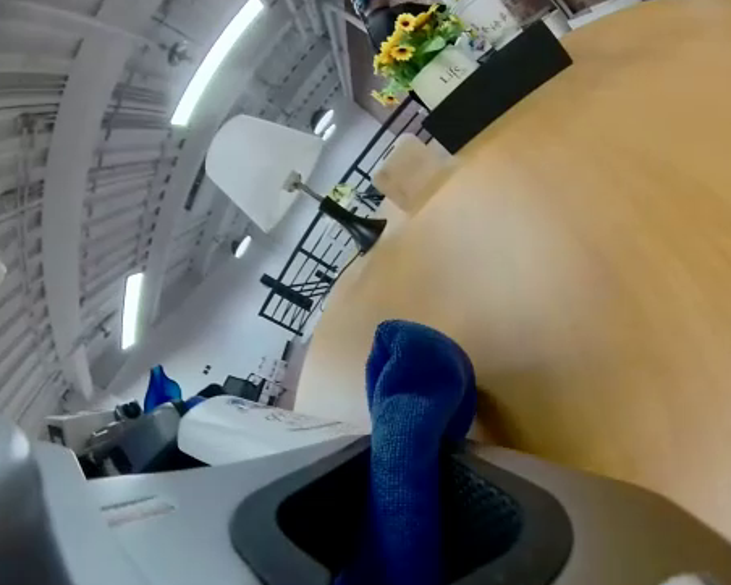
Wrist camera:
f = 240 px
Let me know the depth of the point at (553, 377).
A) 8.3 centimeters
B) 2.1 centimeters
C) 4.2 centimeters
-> A
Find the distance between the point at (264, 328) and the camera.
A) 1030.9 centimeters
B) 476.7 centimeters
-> B
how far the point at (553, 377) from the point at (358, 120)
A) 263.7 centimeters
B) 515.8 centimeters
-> B
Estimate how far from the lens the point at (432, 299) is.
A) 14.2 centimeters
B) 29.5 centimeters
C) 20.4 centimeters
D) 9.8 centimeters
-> C
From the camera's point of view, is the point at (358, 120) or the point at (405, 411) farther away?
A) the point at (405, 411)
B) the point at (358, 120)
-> B
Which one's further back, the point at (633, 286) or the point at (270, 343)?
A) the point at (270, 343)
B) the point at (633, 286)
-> A
